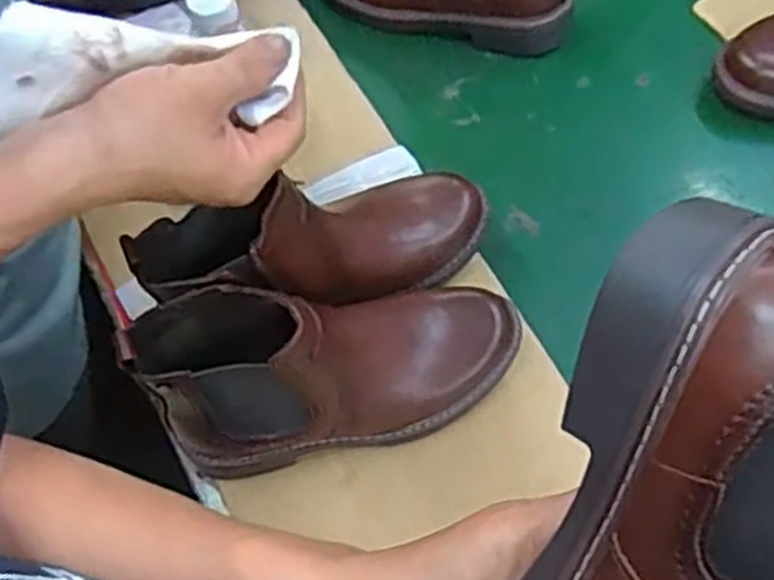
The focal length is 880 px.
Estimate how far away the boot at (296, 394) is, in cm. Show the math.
Endpoints: (151, 399), (518, 318)
Real size ≈ 23.8 cm
Apparent size = √((518 − 151)² + (399 − 318)²) = 376 px
Depth = focal length × real size ÷ apparent size = 880 × 23.8 ÷ 376 = 55.7 cm
